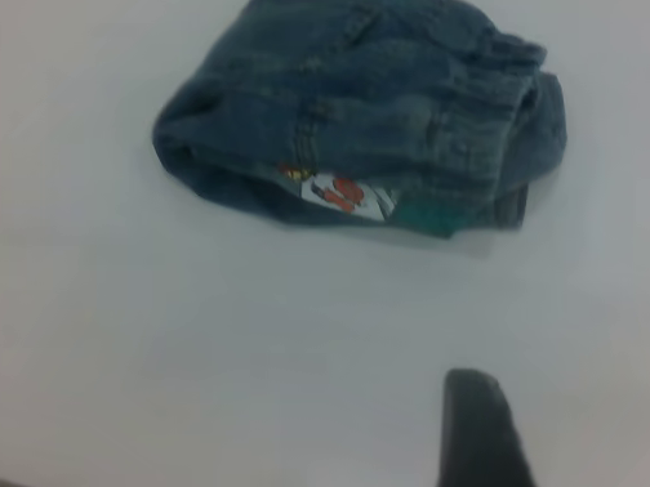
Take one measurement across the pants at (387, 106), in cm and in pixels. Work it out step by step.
Actual size: about 26.7 cm
Edges: (180, 89), (565, 122)
Size in pixels = sqrt((565 - 180)^2 + (122 - 89)^2) = 386 px
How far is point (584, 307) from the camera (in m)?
0.496
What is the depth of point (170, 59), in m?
0.632
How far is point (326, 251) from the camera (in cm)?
51.6
